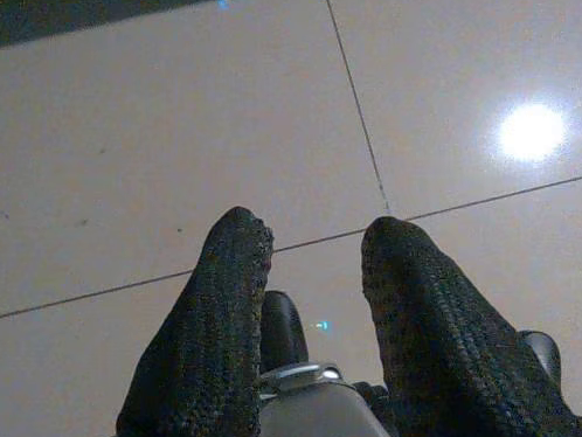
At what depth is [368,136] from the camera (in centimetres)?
64.2

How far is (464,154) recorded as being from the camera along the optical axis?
25.40 inches

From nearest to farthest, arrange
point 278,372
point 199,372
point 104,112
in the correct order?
point 199,372, point 278,372, point 104,112

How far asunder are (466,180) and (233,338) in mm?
629

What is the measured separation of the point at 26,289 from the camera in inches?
23.59

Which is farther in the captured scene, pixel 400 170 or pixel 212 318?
pixel 400 170

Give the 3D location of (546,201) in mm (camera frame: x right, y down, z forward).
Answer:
(346, -23, 644)

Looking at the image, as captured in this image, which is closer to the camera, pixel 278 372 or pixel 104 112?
pixel 278 372

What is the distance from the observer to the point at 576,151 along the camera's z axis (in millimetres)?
655

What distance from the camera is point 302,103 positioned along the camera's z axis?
2.106ft

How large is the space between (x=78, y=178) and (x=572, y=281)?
2.203ft

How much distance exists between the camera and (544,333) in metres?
0.62

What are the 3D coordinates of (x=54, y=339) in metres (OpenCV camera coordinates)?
(-0.304, 0.155, 0.593)

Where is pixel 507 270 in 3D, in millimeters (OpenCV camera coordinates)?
(288, 69, 632)

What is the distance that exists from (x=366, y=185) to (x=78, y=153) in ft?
1.28

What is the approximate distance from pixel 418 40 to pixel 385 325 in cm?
65.2

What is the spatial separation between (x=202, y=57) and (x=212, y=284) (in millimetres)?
622

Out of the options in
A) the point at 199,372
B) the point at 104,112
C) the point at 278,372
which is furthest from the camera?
the point at 104,112

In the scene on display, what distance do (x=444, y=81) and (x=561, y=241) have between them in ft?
0.88

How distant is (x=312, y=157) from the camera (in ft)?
2.08

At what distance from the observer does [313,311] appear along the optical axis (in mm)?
606

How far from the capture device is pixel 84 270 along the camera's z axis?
60.4 cm
